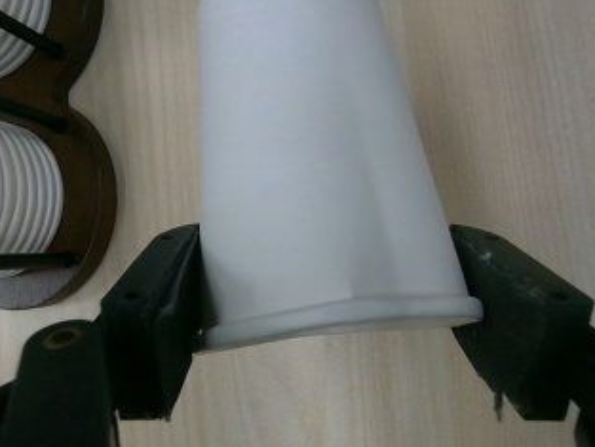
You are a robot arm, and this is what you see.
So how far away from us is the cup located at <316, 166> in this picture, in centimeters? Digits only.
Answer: 6.8
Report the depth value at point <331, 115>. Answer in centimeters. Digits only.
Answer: 7.2
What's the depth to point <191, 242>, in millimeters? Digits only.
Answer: 80
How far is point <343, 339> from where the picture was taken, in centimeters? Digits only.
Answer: 16.3
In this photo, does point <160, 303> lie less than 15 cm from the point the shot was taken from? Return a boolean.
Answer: True
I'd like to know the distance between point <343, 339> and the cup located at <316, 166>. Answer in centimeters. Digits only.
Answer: 11.0
